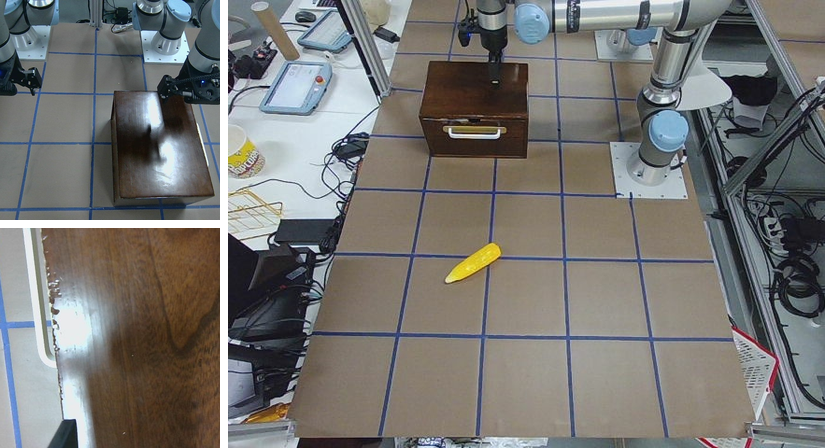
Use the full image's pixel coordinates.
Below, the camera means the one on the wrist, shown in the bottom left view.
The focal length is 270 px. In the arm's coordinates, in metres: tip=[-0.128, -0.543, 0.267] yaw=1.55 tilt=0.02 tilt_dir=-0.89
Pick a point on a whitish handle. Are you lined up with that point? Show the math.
Whitish handle: at (35, 288)
Where the gripper would land: (154, 381)
Offset right in the picture ≈ -0.126 m
Offset up in the picture ≈ 0.082 m
Picture right, in the arm's axes = (cos(yaw), sin(yaw)) = (cos(1.55), sin(1.55)) = (0.021, 1.000)
Picture up, in the arm's axes = (-sin(yaw), cos(yaw)) = (-1.000, 0.021)
Move = offset right × picture right + offset up × picture up = -0.126 × (0.021, 1.000) + 0.082 × (-1.000, 0.021) = (-0.085, -0.124) m
Goal = tip + move = (-0.128, -0.543) + (-0.085, -0.124) = (-0.213, -0.667) m
Length of the move = √((-0.085)² + (-0.124)²) = 0.150 m
Lined up (within 0.02 m)? 0.150 ≥ 0.02, so no
